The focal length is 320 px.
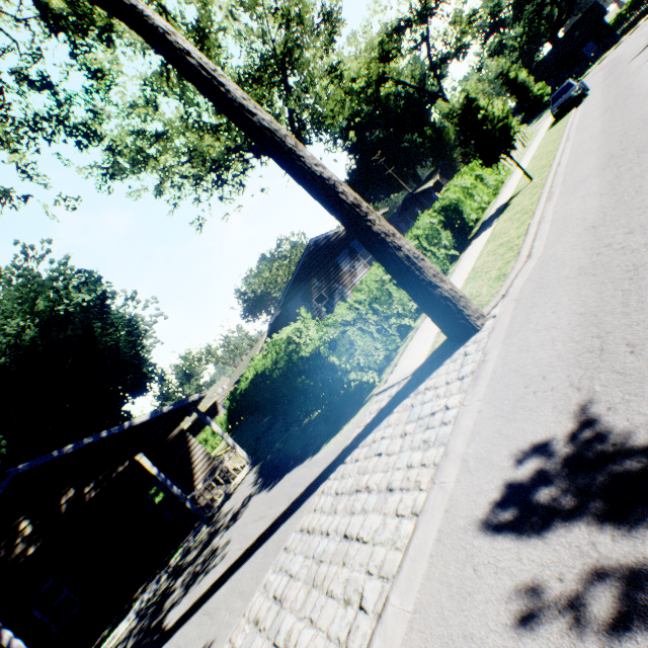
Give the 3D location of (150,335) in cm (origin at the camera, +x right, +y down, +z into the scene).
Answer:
(-1594, 107, 2975)

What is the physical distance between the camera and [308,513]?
620 centimetres

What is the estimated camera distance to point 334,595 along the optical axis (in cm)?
385

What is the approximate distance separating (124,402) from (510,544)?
3096 centimetres

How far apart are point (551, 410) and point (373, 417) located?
13.8 feet

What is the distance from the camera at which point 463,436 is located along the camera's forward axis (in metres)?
4.32

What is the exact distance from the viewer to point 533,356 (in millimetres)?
4496

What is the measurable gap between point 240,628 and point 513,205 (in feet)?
49.0

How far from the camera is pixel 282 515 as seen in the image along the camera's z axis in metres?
7.10

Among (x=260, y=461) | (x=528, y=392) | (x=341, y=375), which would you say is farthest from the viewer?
(x=260, y=461)

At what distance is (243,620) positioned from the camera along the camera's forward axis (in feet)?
16.8

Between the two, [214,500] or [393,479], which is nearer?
[393,479]

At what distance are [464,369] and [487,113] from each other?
1253 centimetres

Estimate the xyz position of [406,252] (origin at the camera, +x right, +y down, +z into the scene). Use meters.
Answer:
(1.67, -1.44, 6.55)

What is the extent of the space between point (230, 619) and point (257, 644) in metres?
1.53

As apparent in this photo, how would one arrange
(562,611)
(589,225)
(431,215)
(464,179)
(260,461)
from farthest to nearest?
(464,179)
(431,215)
(260,461)
(589,225)
(562,611)

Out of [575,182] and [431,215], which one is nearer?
[575,182]

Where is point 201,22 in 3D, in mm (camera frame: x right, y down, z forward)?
(-3392, -8374, 9008)

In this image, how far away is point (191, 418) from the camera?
45875mm

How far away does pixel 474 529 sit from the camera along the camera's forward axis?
10.3 feet

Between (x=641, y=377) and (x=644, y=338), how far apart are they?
0.56m

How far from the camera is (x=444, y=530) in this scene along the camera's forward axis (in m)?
3.40

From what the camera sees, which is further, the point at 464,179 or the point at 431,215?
the point at 464,179
